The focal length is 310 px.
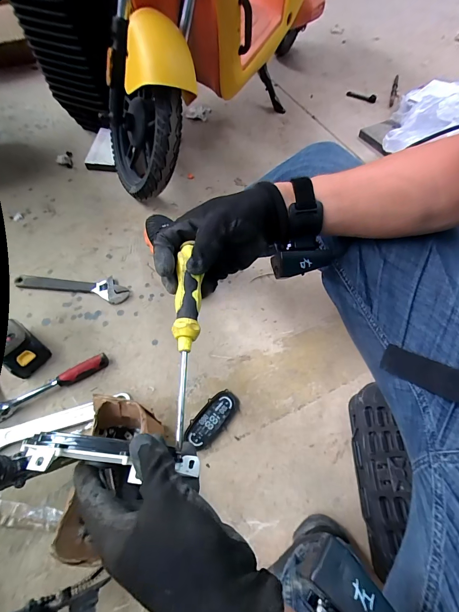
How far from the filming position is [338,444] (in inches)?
23.42

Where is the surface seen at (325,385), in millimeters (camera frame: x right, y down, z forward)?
(204, 169, 652)

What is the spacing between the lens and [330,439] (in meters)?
0.598

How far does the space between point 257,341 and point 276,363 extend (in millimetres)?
65

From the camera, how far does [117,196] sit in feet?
3.072

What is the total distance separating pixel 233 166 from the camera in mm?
1077

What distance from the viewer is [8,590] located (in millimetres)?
476

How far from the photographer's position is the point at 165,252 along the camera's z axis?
0.313 meters

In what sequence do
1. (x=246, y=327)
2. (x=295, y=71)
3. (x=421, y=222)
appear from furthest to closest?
1. (x=295, y=71)
2. (x=246, y=327)
3. (x=421, y=222)

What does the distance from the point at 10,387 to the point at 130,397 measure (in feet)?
0.829

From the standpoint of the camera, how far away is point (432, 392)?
1.068ft

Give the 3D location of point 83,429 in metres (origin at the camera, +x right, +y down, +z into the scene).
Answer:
(-0.286, 0.242, 0.600)

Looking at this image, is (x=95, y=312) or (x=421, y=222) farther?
(x=95, y=312)

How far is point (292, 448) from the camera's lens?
0.585 metres

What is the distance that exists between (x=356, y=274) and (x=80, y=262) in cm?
70.8

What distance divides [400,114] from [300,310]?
0.975 metres

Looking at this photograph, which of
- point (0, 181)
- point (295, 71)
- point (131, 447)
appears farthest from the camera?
point (295, 71)

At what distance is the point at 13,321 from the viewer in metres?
0.625

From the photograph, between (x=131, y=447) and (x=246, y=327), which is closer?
(x=131, y=447)

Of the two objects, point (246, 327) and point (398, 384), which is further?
point (246, 327)

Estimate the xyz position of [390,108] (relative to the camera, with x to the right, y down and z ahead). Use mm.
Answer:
(686, -842, 1311)

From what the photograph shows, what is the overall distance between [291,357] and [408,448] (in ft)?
1.132

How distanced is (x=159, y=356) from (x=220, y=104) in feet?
3.310
